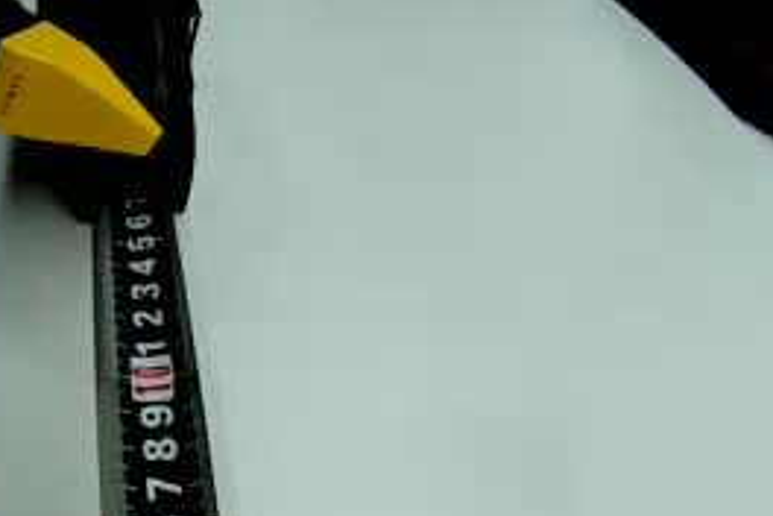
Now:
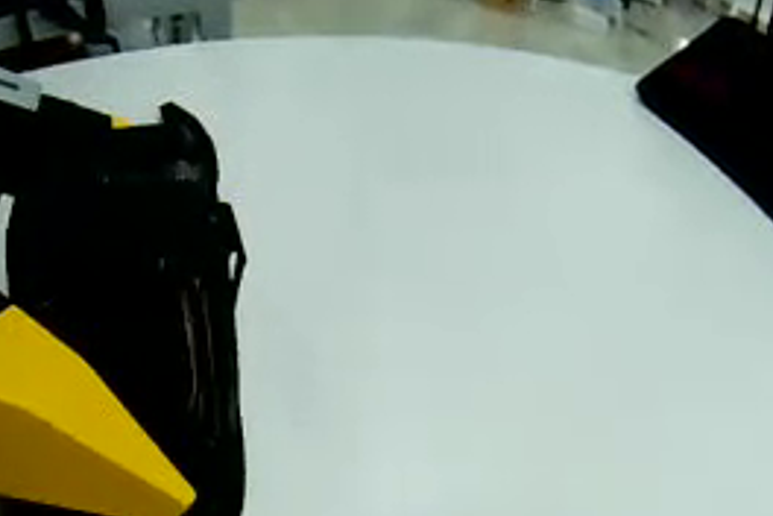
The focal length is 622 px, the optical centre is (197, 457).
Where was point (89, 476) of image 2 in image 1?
[93, 115]
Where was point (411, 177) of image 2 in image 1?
[362, 8]
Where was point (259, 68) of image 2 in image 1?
out of view
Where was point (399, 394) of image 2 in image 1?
[331, 135]
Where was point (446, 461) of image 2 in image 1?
[366, 178]
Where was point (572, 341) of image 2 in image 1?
[485, 121]
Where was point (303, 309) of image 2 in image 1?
[259, 82]
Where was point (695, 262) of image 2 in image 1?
[617, 95]
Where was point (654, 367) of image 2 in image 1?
[559, 150]
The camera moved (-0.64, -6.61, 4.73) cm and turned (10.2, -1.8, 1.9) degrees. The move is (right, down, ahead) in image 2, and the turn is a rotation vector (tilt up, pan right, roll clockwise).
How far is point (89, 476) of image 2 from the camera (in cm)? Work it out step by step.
Match in image 1: (93, 115)
Lens distortion: too large to triangulate
Depth by eye ≈ 11.0 cm
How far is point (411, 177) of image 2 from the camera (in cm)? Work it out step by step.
Match in image 1: (362, 8)
Lens distortion: too large to triangulate
Depth by eye ≈ 24.7 cm
